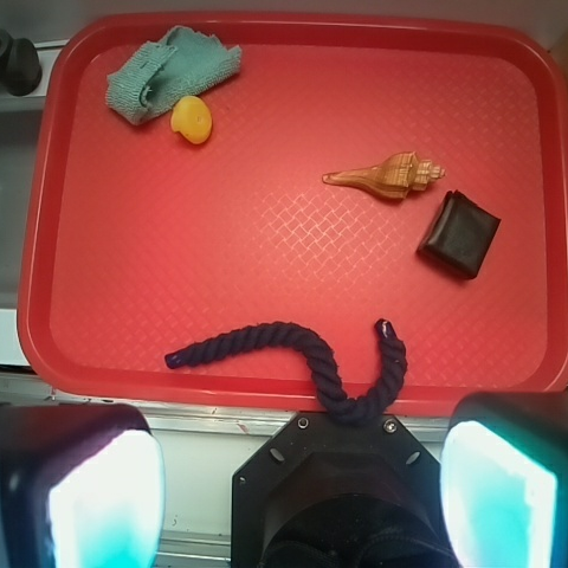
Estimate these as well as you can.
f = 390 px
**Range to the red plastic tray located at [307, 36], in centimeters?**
approx. 30.5 centimeters

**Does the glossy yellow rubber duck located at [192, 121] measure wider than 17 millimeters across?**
yep

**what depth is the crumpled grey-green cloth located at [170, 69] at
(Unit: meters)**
approx. 0.301 meters

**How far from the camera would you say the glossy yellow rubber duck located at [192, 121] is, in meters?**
approx. 0.284 meters

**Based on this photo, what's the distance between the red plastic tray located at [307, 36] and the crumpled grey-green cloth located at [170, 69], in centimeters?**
approx. 11.2 centimeters

